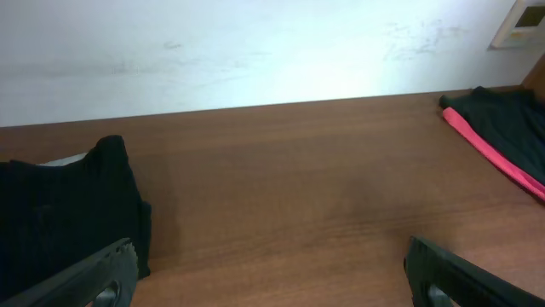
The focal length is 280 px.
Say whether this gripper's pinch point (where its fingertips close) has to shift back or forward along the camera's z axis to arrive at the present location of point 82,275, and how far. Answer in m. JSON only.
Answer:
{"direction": "back", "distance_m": 0.026}

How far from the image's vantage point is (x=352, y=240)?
467mm

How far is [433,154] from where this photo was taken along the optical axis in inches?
25.22

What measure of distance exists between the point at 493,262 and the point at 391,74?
1.704 ft

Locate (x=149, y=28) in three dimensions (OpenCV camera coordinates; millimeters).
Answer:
(-253, -256, 559)

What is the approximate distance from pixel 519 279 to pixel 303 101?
0.57 metres

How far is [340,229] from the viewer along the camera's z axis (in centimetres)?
48.1

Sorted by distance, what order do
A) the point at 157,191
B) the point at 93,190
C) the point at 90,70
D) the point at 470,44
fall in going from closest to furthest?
1. the point at 93,190
2. the point at 157,191
3. the point at 90,70
4. the point at 470,44

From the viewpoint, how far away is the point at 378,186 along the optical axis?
0.56m

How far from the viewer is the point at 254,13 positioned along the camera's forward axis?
58.7 cm

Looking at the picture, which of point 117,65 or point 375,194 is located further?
point 117,65

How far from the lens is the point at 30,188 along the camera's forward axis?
427 millimetres

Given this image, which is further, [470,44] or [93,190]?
[470,44]

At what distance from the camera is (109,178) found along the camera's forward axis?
444mm

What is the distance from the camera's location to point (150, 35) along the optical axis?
56.7 centimetres

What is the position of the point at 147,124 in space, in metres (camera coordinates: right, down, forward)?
(-0.302, -0.072, 0.660)

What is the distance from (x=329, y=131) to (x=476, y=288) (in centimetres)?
62.8

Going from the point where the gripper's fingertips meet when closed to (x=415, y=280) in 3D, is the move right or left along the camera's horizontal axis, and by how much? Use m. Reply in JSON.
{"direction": "right", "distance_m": 0.047}

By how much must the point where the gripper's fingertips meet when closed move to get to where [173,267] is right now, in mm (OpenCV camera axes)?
(-151, 137, 321)

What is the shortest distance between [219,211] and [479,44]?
0.84 metres

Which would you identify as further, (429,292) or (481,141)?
(481,141)

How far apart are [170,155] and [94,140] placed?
18.4cm

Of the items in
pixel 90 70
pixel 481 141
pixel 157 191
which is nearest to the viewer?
pixel 157 191

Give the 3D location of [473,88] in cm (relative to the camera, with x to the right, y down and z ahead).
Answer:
(64.8, -21.4, 88.9)

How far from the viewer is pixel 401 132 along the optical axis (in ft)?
2.27

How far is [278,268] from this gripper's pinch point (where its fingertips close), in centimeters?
35.9

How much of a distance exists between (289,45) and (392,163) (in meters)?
0.36
